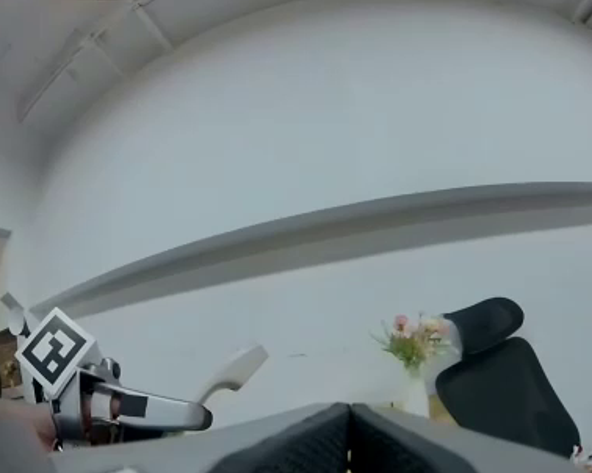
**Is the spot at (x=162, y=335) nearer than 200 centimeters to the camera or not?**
yes

